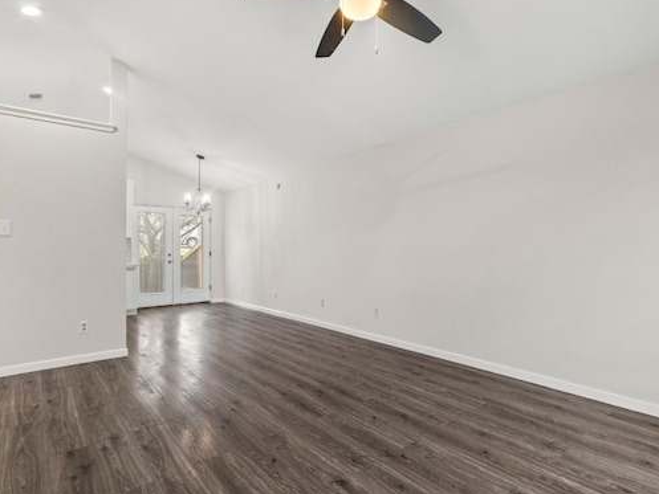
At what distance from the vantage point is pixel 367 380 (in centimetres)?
332

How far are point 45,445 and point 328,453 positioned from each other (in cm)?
172

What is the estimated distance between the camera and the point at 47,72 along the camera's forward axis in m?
4.36

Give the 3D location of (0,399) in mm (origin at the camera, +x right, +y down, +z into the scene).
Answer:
(-2641, 1227, 2905)

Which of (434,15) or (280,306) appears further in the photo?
(280,306)

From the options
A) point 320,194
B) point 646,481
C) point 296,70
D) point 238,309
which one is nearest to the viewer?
point 646,481

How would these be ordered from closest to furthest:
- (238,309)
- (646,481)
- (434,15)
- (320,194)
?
(646,481), (434,15), (320,194), (238,309)

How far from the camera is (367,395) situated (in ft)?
9.77

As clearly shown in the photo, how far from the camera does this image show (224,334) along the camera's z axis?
5.15 m

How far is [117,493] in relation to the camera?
1752mm

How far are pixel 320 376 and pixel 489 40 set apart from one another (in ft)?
10.4

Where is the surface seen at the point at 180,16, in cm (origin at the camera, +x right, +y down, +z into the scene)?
(-129, -200, 318)

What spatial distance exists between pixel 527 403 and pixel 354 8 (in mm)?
2987

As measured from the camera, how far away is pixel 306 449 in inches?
84.7

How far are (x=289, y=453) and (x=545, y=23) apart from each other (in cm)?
329

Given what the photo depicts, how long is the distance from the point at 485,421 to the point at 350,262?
296 centimetres

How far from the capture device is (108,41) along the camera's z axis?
3694 millimetres

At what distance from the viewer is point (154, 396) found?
2.93m

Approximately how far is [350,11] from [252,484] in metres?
2.43

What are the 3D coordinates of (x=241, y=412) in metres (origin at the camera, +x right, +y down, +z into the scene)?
(-0.64, 1.22, 2.64)

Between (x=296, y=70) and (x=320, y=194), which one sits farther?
(x=320, y=194)

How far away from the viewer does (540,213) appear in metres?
3.26

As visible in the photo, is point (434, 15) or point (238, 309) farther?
point (238, 309)
